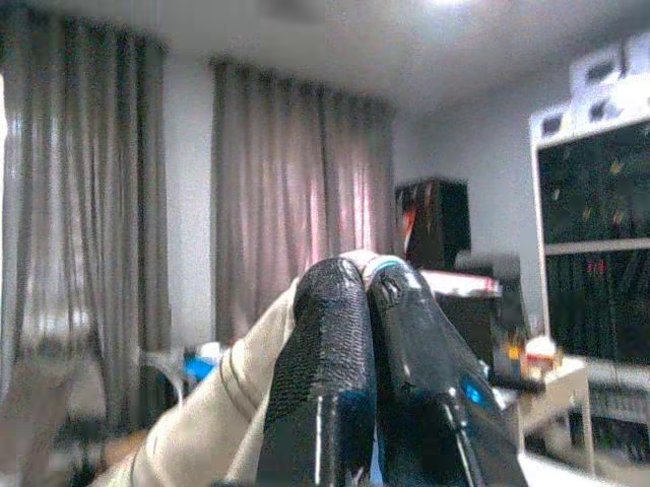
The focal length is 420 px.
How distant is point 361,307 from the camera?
73 mm

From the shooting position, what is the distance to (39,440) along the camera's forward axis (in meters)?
1.007

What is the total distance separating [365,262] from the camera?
9.7cm

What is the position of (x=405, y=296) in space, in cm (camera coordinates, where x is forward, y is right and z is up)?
(7.6, 1.5, -1.0)

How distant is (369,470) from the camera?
61mm

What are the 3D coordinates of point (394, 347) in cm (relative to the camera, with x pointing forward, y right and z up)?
(6.7, 1.1, -1.7)

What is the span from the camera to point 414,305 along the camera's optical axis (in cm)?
7.4

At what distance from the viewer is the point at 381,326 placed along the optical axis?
0.240ft

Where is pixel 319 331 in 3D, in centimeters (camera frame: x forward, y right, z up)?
(6.6, -0.1, -1.4)

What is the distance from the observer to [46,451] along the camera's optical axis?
100.3 cm

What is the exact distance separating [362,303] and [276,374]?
0.019m

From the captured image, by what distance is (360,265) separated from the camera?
9.4cm

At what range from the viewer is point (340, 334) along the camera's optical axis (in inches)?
2.57
